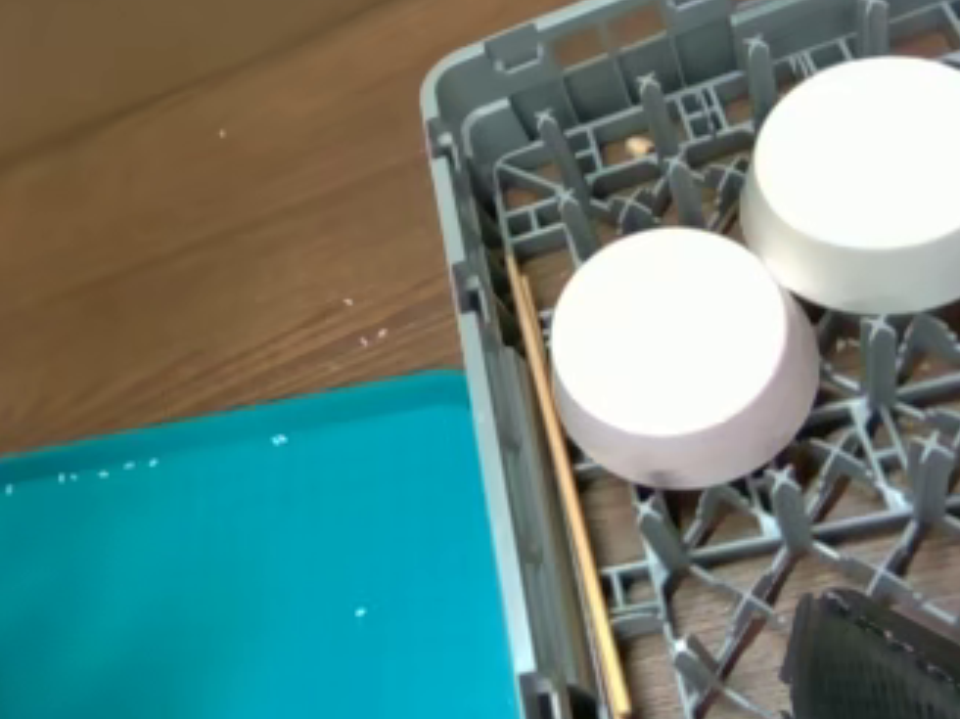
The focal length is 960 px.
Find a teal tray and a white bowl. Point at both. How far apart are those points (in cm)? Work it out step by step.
Teal tray: pixel (209, 650), depth ≈ 53.2 cm
White bowl: pixel (888, 201), depth ≈ 38.9 cm
Offset across the image ≈ 38.2 cm
Depth offset = 53.2 − 38.9 = 14.3 cm
Straight-line distance = √(offset across the image² + depth offset²) = √(38.2² + 14.3²) = 40.8 cm
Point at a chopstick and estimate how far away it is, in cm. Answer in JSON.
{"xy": [515, 277], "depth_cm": 53.4}
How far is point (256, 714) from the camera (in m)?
0.50
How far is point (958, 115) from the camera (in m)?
0.39
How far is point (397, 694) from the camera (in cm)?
47.4
